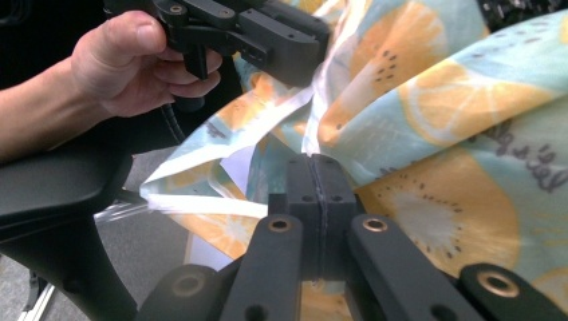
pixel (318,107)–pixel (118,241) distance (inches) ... 52.3
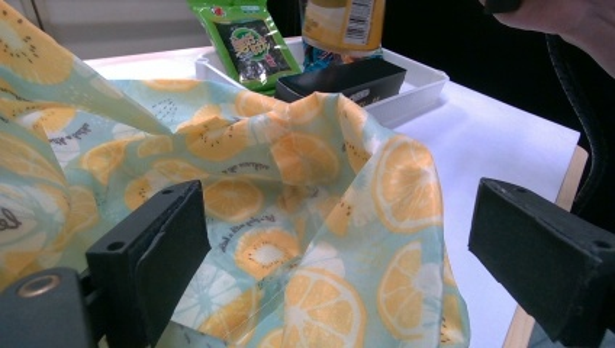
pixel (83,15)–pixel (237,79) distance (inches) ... 51.5
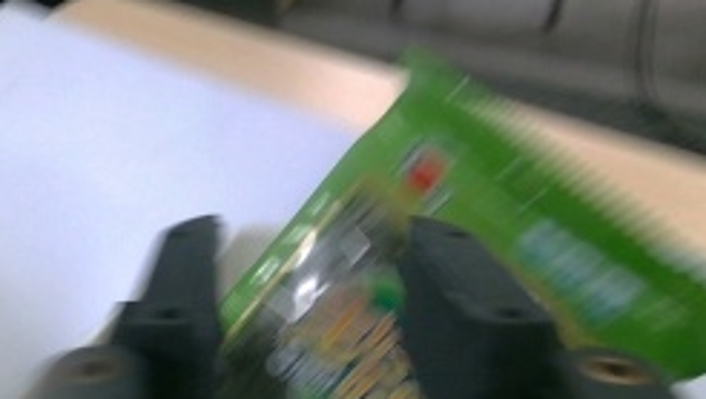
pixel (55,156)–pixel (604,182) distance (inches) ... 11.3
